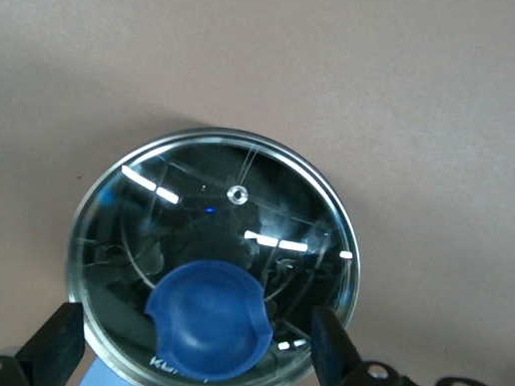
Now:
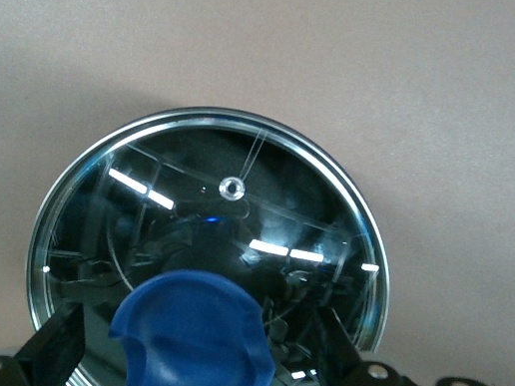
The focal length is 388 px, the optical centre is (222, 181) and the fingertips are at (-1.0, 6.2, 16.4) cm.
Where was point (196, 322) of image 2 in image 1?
[212, 301]
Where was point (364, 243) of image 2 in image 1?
[340, 237]
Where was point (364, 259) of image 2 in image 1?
[341, 249]
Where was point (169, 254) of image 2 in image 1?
[184, 245]
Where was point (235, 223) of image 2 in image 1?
[238, 221]
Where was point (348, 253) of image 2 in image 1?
[329, 244]
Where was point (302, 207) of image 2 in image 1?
[292, 206]
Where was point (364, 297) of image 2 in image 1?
[341, 281]
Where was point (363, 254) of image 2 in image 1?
[340, 245]
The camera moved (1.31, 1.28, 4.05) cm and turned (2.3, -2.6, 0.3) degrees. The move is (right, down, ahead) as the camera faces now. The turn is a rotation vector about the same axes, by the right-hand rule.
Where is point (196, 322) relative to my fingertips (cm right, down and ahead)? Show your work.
Match in image 1: (212, 301)
Lens distortion: small
Without the rotation = (212, 301) rotated by (-2.3, 2.6, -0.3) degrees = (230, 318)
Disparity in x = 230 - 196 = 34 px
Pixels from centre = 230 - 222 = 8 px
Depth = (focal length * move right - pixels from centre * move ahead) / disparity = (388 * 1.31 - 8 * 4.05) / 34 = (508.28 - 32.4) / 34 = 475.88 / 34 = 14.0 cm
Right of the camera = (x - centre x) * depth / focal length = (196 - 222) * 14.0 / 388 = -0.9 cm
Down from the camera = (y - centre y) * depth / focal length = (322 - 181) * 14.0 / 388 = 5.1 cm
From the fingertips = (right, down, depth) - fingertips = (-0.9, 5.1, 14.0) - (-1.0, 6.2, 16.4) = (0.1, -1.1, -2.4) cm
Would the fingertips close on that exact spot? maybe
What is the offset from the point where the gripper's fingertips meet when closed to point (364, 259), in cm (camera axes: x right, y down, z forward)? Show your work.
Match in image 1: (341, 249)
Lens distortion: small
Without the rotation = (341, 249) rotated by (-2.3, 2.6, -0.3) degrees = (362, 266)
Disparity in y = 266 - 259 = 7 px, too small to triangulate
Depth by eye ~ 17.6 cm
Right of the camera = (x - centre x) * depth / focal length = (364 - 222) * 17.6 / 388 = 6.4 cm
Down from the camera = (y - centre y) * depth / focal length = (259 - 181) * 17.6 / 388 = 3.5 cm
From the fingertips = (right, down, depth) - fingertips = (6.4, 3.5, 17.6) - (-1.0, 6.2, 16.4) = (7.4, -2.7, 1.2) cm
Would the fingertips close on that exact spot? no
